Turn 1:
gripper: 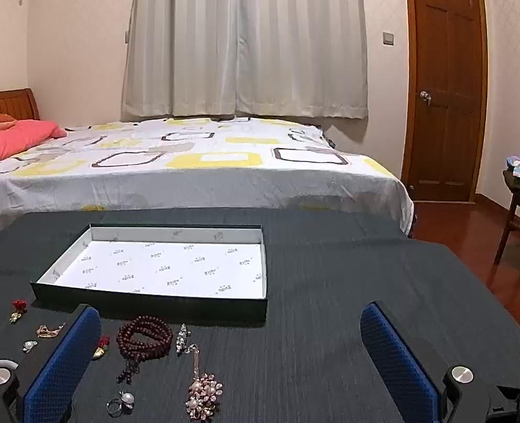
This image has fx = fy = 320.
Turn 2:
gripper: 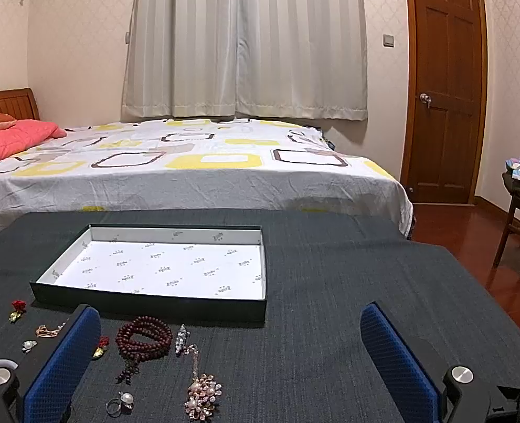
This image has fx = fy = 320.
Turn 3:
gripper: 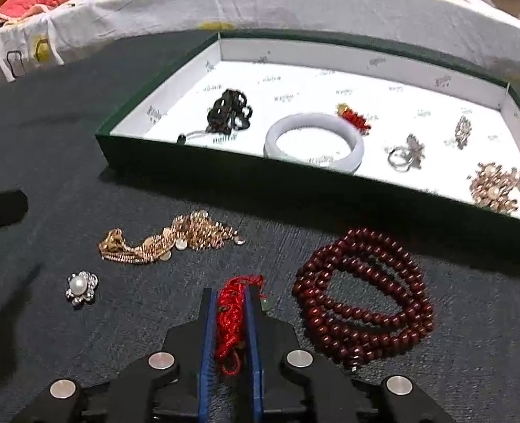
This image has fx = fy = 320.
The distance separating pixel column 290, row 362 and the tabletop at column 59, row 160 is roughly 0.26 meters.
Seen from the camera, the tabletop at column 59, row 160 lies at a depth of 0.24 meters.
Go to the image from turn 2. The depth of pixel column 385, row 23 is 1.91 meters.
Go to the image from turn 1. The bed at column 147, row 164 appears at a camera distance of 0.84 meters.
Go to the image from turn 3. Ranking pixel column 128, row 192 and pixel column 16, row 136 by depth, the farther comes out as pixel column 16, row 136.
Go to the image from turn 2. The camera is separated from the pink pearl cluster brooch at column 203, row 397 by 0.26 meters.
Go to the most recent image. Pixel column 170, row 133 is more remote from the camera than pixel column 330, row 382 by 0.18 meters.
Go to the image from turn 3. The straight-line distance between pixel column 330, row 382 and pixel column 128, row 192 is 0.18 meters.
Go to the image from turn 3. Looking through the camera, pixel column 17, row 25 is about 0.68 meters away.
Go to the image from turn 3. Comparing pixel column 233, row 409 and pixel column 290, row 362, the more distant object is pixel column 233, row 409.
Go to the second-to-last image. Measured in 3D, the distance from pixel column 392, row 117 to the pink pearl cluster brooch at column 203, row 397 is 2.34 meters.
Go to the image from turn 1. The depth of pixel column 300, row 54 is 1.92 meters.
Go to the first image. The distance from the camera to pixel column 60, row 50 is 1.88 meters.
